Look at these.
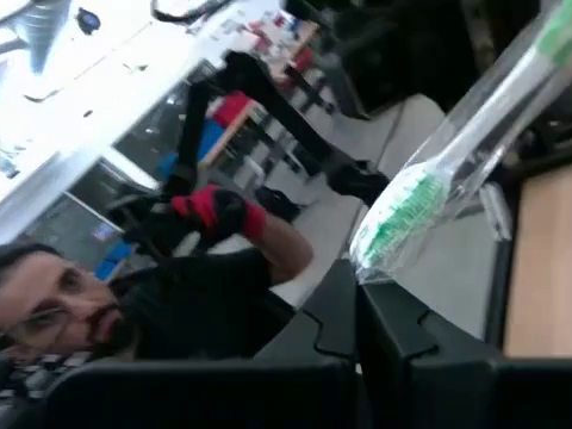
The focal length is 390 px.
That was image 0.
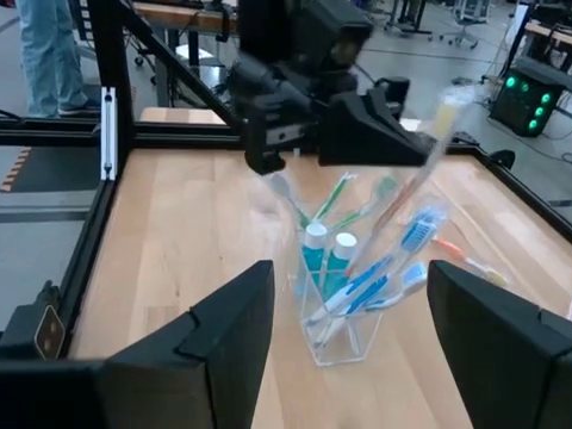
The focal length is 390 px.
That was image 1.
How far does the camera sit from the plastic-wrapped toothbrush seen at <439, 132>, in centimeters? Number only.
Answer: 27
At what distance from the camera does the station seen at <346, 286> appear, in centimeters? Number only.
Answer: 40
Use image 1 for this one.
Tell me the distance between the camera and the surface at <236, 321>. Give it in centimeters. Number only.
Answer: 7
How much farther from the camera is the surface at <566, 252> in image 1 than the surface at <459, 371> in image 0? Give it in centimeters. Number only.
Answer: 54
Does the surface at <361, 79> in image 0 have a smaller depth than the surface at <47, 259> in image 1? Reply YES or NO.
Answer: YES
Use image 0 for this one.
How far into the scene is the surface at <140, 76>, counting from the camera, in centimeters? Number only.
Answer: 458
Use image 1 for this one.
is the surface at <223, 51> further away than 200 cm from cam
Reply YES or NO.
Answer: YES
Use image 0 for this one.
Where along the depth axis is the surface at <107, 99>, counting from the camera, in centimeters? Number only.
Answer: 444
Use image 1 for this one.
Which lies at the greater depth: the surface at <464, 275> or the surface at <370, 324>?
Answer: surface at <370, 324>
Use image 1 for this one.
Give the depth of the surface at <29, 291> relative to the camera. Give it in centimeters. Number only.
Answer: 146
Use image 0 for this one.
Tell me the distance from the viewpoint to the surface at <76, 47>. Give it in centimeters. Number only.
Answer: 420
